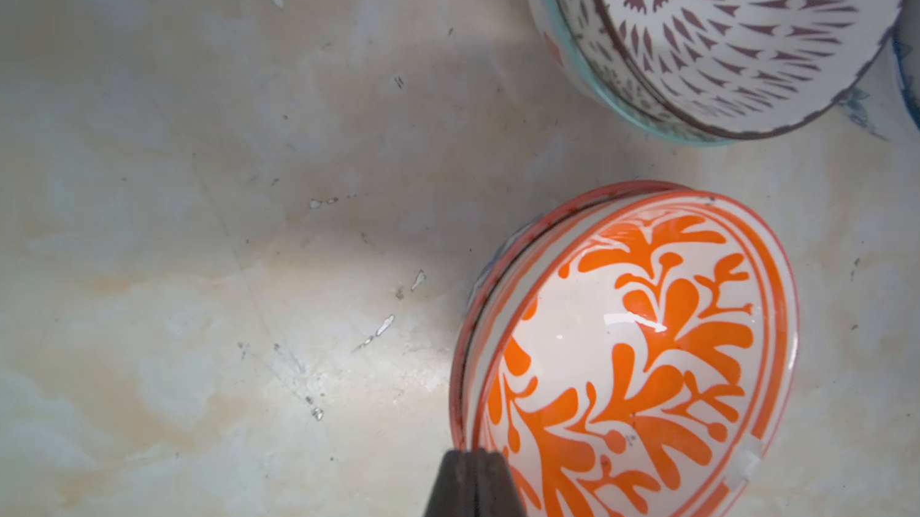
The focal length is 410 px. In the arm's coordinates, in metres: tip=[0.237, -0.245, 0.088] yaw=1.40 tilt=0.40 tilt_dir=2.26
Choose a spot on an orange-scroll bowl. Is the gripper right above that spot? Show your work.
Orange-scroll bowl: at (632, 381)
Where the gripper would land: (446, 425)
Offset right in the image ≈ 0.079 m
Offset up in the image ≈ -0.017 m (as if seen from straight overhead; perspective puts the point's pixel above the landing spot)
Image right, in the arm's axes = (cos(yaw), sin(yaw)) = (cos(1.40), sin(1.40)) = (0.170, 0.985)
Image up, in the arm's axes = (-sin(yaw), cos(yaw)) = (-0.985, 0.170)
Move = offset right × image right + offset up × image up = 0.079 × (0.170, 0.985) + (-0.017) × (-0.985, 0.170) = (0.030, 0.075) m
Target = tip + move = (0.237, -0.245) + (0.030, 0.075) = (0.267, -0.170) m
Distance to move = √(0.030² + 0.075²) = 0.081 m
Lined up (within 0.02 m)? 0.081 ≥ 0.02, so no
